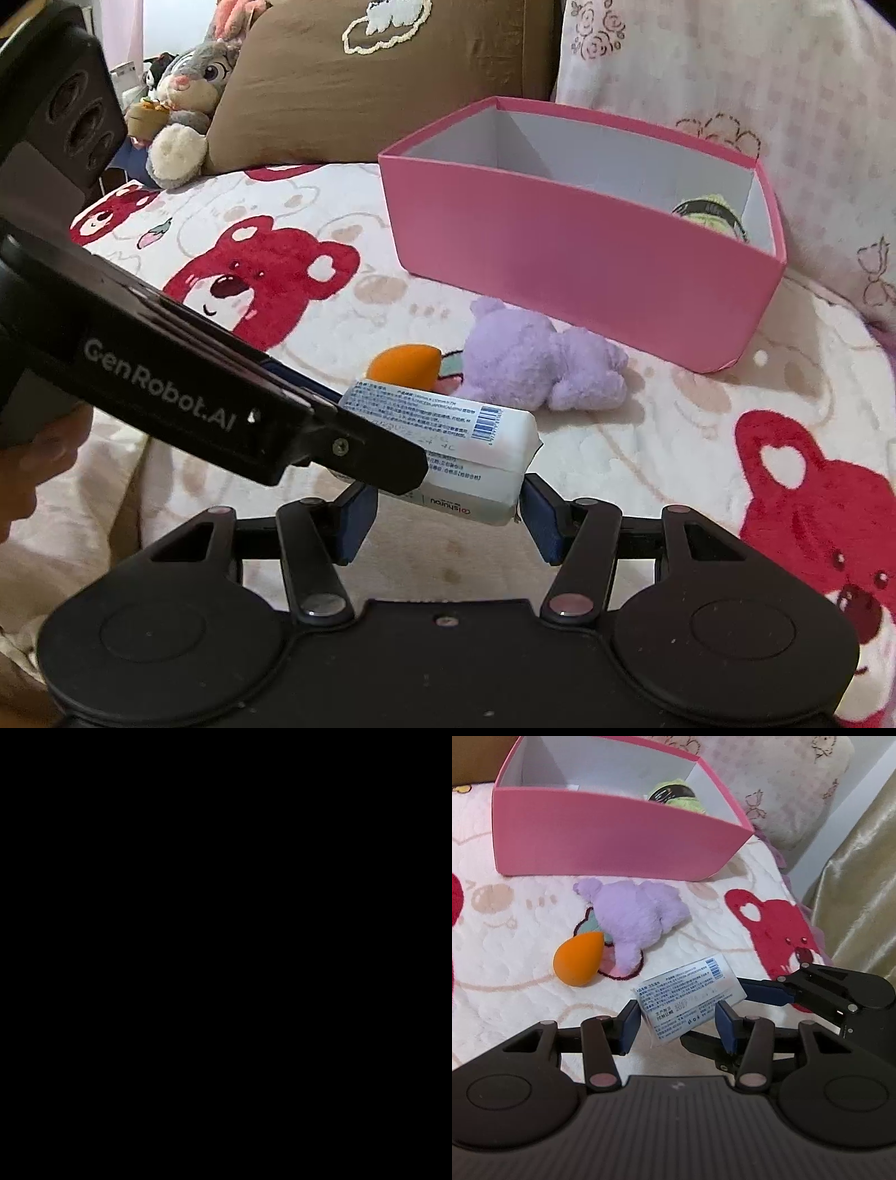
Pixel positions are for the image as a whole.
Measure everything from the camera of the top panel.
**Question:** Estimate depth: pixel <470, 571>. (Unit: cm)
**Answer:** 18.2 cm

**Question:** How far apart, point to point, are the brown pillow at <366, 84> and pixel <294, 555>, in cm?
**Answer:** 54.2 cm

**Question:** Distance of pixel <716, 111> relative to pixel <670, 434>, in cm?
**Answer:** 30.9 cm

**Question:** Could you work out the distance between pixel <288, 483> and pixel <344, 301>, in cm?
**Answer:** 16.3 cm

